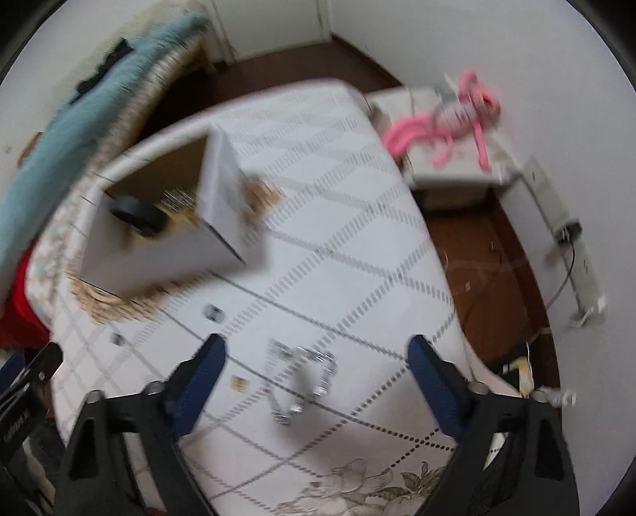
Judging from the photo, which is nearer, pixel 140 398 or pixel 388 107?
pixel 140 398

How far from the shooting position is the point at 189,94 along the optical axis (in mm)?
1307

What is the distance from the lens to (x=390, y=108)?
62.9 cm

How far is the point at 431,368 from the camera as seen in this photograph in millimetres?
79

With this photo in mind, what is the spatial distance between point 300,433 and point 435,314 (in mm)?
142

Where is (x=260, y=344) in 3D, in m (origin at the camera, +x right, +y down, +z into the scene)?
(-0.045, 0.060, 0.188)

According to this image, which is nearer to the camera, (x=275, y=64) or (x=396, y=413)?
(x=396, y=413)

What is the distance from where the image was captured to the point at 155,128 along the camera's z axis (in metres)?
1.170

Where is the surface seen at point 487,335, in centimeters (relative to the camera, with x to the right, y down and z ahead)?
(48.0, 18.5, 54.8)

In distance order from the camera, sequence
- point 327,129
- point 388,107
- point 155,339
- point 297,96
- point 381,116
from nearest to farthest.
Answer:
point 155,339
point 327,129
point 297,96
point 381,116
point 388,107

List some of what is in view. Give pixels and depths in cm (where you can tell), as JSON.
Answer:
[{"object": "power strip", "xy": [547, 194]}, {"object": "pink toy", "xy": [456, 115], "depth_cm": 50.0}, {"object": "silver chain", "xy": [306, 381]}]

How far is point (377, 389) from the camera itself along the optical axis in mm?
164

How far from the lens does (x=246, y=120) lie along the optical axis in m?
0.303

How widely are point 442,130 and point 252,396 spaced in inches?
29.78

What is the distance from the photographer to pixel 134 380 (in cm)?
18.5

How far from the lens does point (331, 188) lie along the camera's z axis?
0.768ft

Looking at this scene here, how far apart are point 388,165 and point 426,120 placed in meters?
0.526

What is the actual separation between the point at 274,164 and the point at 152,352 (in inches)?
9.49
